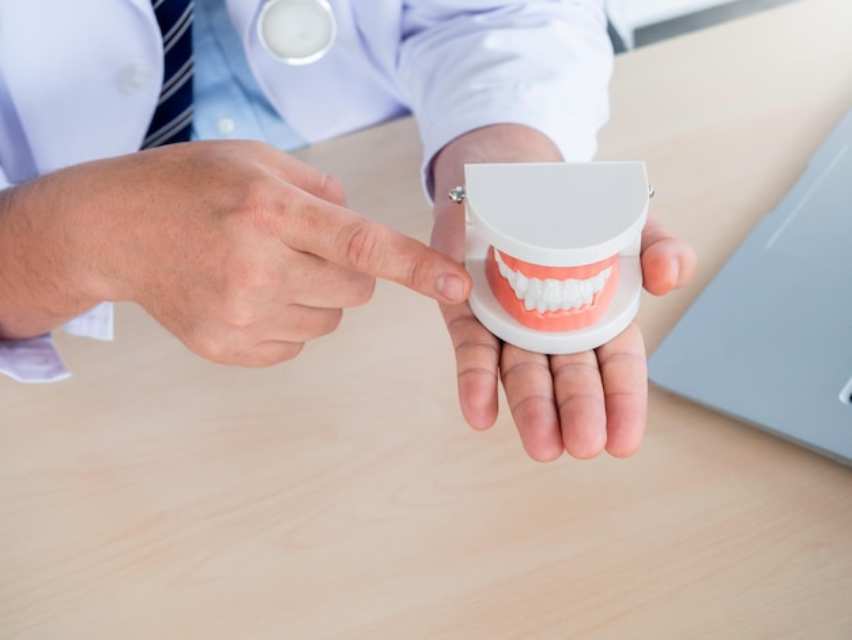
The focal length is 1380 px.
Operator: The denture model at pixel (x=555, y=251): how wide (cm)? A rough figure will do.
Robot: 7 centimeters
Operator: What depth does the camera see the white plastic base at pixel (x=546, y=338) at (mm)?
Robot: 567 millimeters
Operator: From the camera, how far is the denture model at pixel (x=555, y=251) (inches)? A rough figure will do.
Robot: 20 inches
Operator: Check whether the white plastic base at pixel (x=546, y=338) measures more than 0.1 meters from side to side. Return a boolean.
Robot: False
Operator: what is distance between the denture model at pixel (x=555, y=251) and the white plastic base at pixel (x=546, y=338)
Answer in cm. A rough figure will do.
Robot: 6 centimeters
